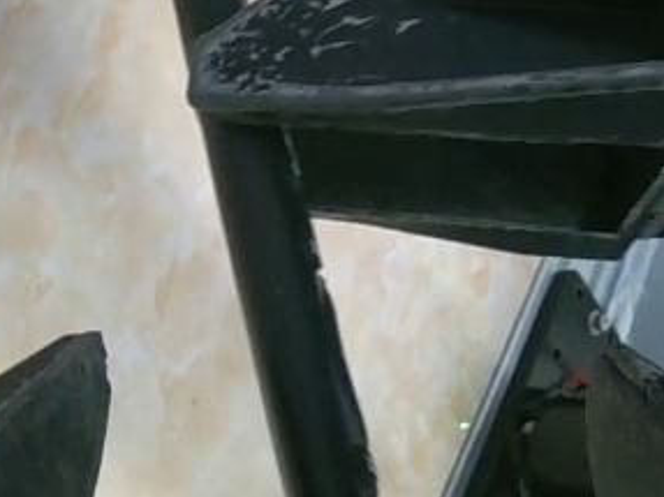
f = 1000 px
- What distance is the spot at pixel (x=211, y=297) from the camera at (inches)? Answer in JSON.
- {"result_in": 14.1}
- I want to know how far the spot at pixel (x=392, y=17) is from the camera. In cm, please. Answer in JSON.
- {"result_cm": 16.3}
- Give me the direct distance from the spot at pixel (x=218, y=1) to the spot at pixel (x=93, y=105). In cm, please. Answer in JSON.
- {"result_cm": 16.1}
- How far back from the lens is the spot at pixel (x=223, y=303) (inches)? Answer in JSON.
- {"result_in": 14.3}
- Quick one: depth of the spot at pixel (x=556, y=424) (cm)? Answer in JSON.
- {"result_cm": 47.1}
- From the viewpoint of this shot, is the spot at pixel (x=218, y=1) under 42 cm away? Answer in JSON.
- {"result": true}
